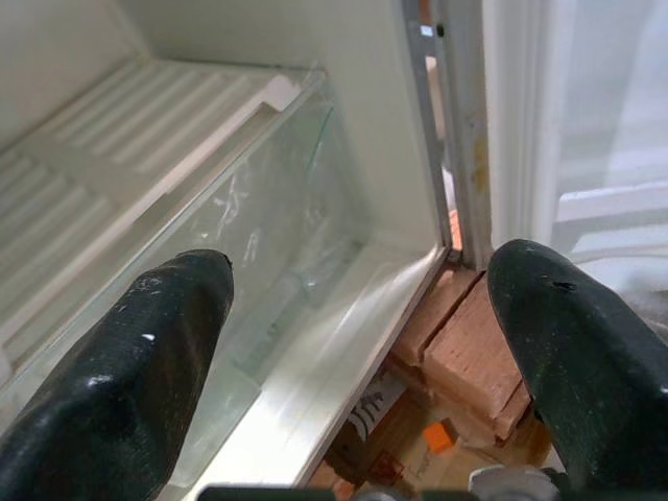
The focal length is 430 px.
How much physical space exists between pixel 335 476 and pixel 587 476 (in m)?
0.50

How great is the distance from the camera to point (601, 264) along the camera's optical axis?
1.155ft

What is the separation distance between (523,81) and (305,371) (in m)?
0.33

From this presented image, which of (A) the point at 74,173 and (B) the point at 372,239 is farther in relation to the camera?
(B) the point at 372,239

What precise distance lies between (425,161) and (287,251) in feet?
0.52

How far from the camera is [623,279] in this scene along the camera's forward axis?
0.35 metres

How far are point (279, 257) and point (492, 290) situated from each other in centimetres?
32.6

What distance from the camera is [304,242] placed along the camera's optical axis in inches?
17.21

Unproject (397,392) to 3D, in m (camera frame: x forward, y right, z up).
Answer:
(0.642, 0.095, -0.217)

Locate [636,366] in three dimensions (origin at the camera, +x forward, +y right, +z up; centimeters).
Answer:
(5.9, 4.2, -1.6)

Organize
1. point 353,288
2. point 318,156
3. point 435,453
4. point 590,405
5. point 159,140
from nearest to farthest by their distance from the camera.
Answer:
point 590,405, point 159,140, point 318,156, point 353,288, point 435,453

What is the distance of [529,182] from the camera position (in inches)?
11.58

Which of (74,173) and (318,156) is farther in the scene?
(318,156)

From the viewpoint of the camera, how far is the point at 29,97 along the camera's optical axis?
446 millimetres

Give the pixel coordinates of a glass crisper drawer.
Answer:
(281, 262)

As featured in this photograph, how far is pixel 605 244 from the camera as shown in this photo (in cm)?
33.8

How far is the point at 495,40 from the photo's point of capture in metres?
0.27

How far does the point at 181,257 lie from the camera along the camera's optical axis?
0.09 metres
